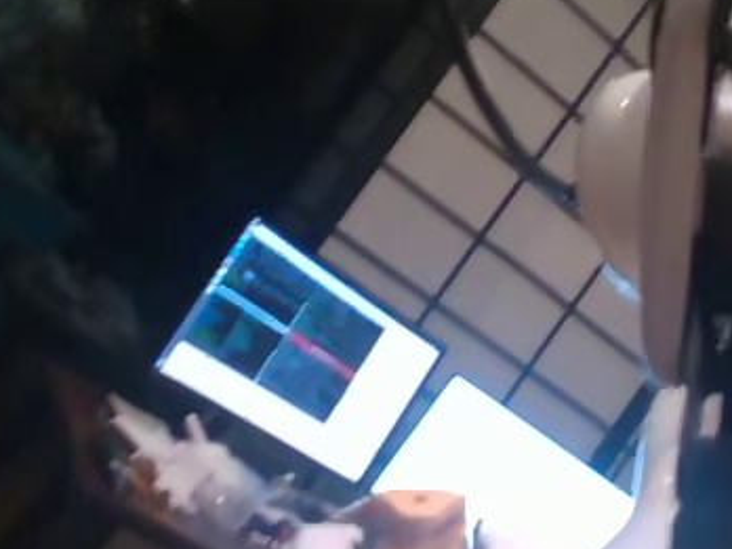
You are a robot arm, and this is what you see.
In this image, the surface at [85, 215] is behind the surface at [299, 428] by roughly 0.36 metres.
Relative to the camera, the surface at [259, 440] sits at a depth of 2.07 metres.
The surface at [543, 234] has a depth from the camera of 2.55 metres.
From the look of it, the surface at [104, 110] is 2.48 metres from the camera.
